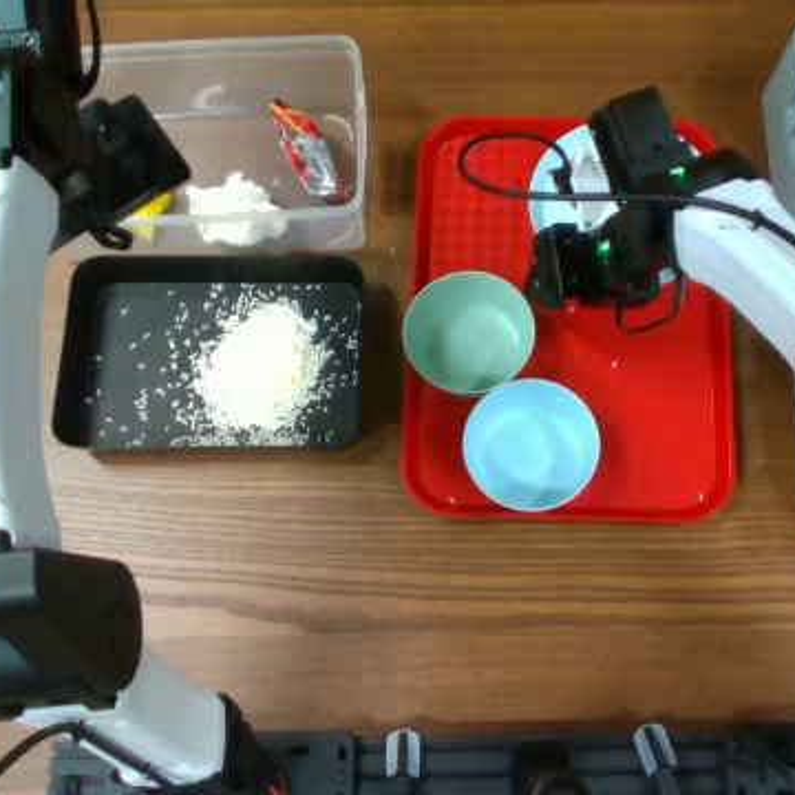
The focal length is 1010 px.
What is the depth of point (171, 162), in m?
0.672
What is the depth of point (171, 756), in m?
0.617
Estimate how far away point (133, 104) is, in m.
0.673
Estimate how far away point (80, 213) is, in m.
0.610
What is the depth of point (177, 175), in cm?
67.3
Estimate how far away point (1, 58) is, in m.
0.462
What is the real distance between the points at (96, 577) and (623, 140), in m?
0.480
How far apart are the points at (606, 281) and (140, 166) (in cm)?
36.6
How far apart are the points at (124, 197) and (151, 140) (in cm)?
5.0
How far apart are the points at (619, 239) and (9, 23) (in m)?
0.443
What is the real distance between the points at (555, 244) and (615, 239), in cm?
5.8
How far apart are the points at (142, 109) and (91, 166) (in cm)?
12.6
